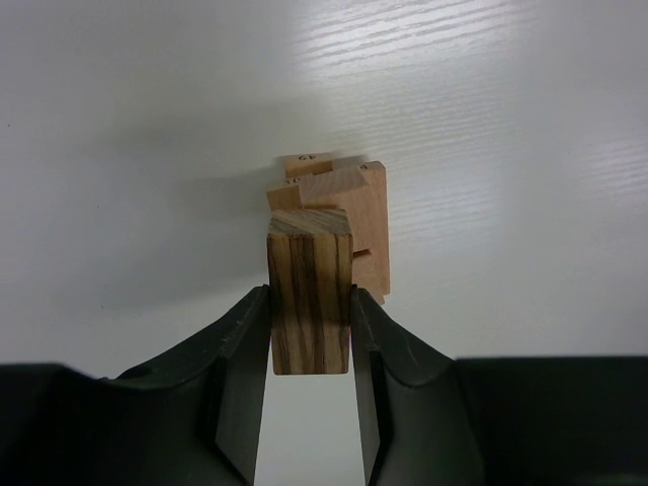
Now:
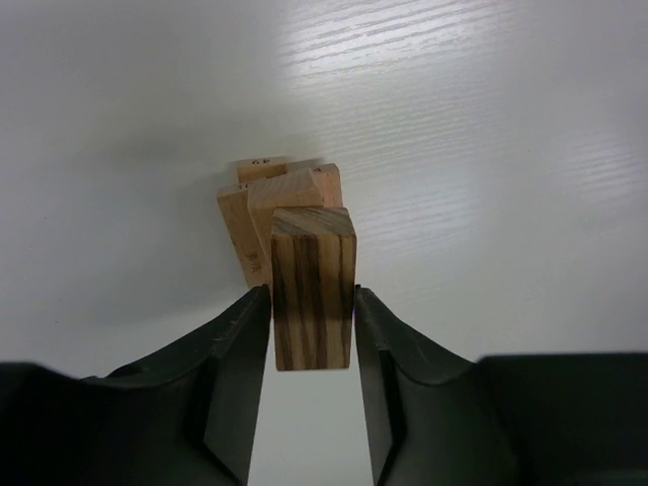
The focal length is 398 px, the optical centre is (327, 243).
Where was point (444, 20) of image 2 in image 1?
[493, 22]
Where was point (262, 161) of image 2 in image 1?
[308, 157]
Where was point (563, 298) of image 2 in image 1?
[591, 298]
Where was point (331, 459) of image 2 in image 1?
[355, 449]
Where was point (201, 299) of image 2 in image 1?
[240, 290]
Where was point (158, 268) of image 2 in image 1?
[200, 259]
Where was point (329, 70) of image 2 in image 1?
[377, 69]
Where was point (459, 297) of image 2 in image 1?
[489, 294]
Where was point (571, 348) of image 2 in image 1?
[596, 349]
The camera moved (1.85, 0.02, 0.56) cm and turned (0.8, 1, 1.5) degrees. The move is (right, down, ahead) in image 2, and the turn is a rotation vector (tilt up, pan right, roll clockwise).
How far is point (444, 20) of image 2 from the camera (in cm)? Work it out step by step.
Match in image 1: (493, 22)
Lens distortion: small
With the camera's turn undone = (493, 22) rotated by (-0.8, -1, -1.5) degrees = (478, 27)
Parallax in x = 478 - 444 = 34 px
Pixels from centre = 478 - 327 = 151 px
Depth = (focal length * move right - pixels from centre * move ahead) / parallax = (398 * 1.85 - 151 * 0.56) / 34 = (736.3 - 84.56) / 34 = 651.74 / 34 = 19.2 cm
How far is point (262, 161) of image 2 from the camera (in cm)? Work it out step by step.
Match in image 1: (308, 157)
Lens distortion: small
With the camera's turn undone = (308, 157) rotated by (-0.8, -1, -1.5) degrees = (299, 163)
Parallax in x = 299 - 262 = 37 px
Pixels from centre = 299 - 327 = -28 px
Depth = (focal length * move right - pixels from centre * move ahead) / parallax = (398 * 1.85 - (-28) * 0.56) / 37 = (736.3 - (-15.68)) / 37 = 751.98 / 37 = 20.3 cm
